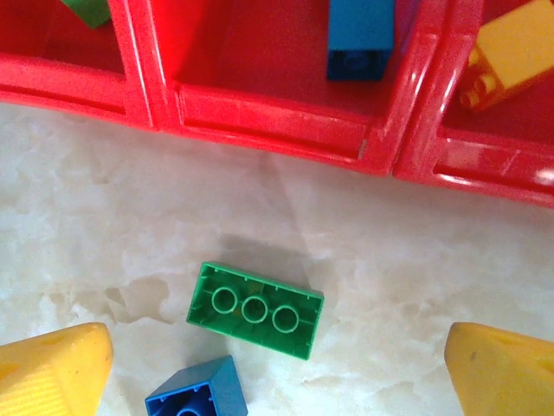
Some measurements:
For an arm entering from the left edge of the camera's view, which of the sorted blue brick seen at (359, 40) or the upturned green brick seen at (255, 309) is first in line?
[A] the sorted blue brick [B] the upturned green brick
B
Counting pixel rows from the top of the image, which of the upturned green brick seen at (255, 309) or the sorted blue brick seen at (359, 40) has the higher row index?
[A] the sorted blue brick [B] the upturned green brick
B
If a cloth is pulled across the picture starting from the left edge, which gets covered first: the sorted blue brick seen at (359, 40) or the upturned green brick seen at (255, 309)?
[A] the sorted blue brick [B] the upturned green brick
B
